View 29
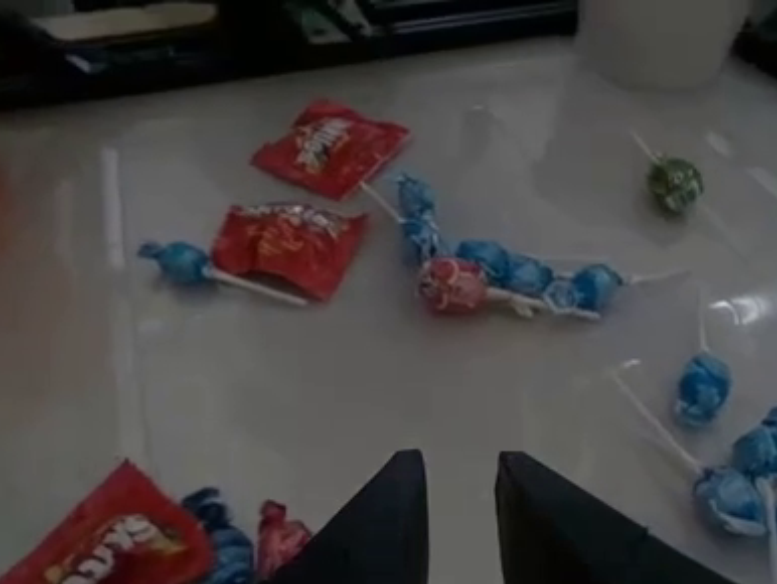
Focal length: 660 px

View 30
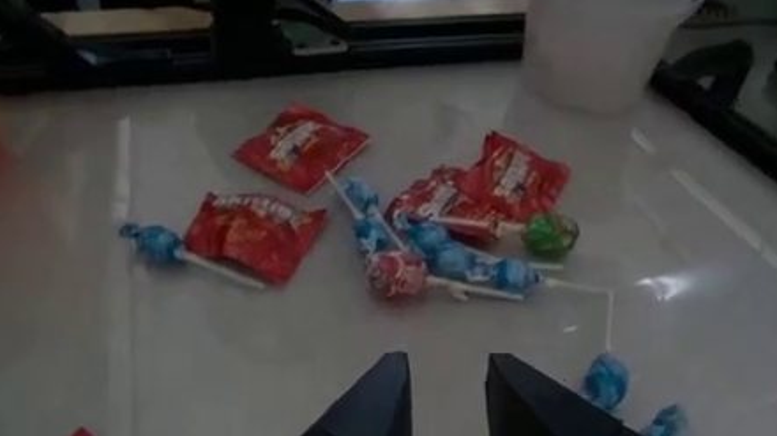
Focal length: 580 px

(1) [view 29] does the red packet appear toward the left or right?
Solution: Left
